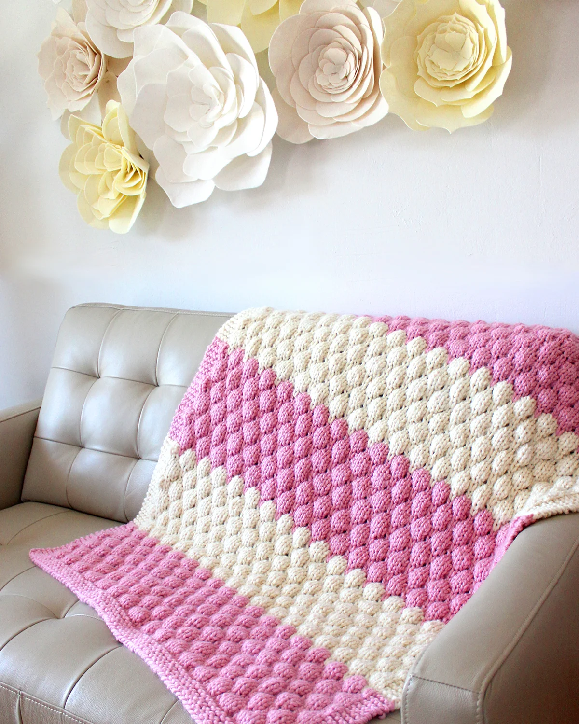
How long is the yellow paper flower seen at [105, 170], as best you can tell in m? Answer: About 0.29 m, I think.
Tell me the distance from the viewpoint to the flower petal seen at [244, 172]. Measure in m. Answer: Maybe 2.12 m.
How far from the camera would you say the yellow paper flower seen at [105, 170] is in m? Answer: About 2.31 m from the camera.
Exceeds 0.28 m in width: the flower center seen at [451, 50]? (yes/no) Answer: no
